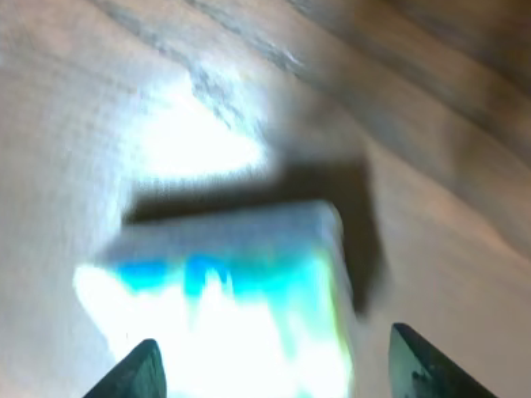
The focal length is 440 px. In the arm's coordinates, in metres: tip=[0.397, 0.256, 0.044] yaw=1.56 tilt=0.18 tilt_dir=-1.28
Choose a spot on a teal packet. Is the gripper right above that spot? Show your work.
Teal packet: pixel (223, 284)
Where the gripper would land: (278, 301)
Gap right in the picture ~ -0.015 m
Gap up in the picture ~ 0.004 m
Picture right, in the arm's axes = (cos(yaw), sin(yaw)) = (cos(1.56), sin(1.56)) = (0.011, 1.000)
Picture up, in the arm's axes = (-sin(yaw), cos(yaw)) = (-1.000, 0.011)
Move = gap right * picture right + gap up * picture up = -0.015 * (0.011, 1.000) + 0.004 * (-1.000, 0.011) = (-0.004, -0.015) m
Target = tip + move = (0.397, 0.256) + (-0.004, -0.015) = (0.393, 0.241) m
Distance to move = sqrt((-0.004)**2 + (-0.015)**2) = 0.016 m
Lined up (within 0.02 m)? 0.016 < 0.02, so yes
